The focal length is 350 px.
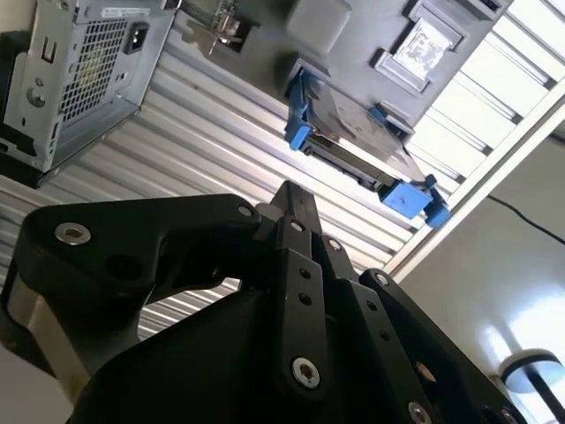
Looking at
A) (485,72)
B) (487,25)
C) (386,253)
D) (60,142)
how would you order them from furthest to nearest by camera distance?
(386,253), (485,72), (487,25), (60,142)

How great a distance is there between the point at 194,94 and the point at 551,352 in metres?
2.186

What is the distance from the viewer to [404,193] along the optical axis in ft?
0.719

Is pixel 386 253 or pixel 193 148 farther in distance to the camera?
pixel 386 253

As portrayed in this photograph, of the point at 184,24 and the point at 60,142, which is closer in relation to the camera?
the point at 60,142

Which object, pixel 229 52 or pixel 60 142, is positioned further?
pixel 229 52

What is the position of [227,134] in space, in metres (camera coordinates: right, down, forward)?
(-0.057, -0.080, 0.362)

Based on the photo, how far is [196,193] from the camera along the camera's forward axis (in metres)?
0.398

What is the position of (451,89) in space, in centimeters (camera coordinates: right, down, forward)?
(16.5, -11.9, 33.8)

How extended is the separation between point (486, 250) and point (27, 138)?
1574 millimetres

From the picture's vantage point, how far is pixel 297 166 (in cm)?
38.1

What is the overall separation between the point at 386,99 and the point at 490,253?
1.349m

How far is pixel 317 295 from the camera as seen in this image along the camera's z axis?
85 mm

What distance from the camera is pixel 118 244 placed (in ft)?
0.244

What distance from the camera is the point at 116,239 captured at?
2.96 inches

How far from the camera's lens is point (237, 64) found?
32.3cm

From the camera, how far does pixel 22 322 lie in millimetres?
73

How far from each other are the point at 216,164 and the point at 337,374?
329 millimetres

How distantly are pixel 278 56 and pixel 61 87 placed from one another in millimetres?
195

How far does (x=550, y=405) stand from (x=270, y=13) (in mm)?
2463

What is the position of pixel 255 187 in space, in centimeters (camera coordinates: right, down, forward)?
(-3.0, -2.7, 39.4)

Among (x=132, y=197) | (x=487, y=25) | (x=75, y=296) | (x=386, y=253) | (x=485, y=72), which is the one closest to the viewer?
(x=75, y=296)

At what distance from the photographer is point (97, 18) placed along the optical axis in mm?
176
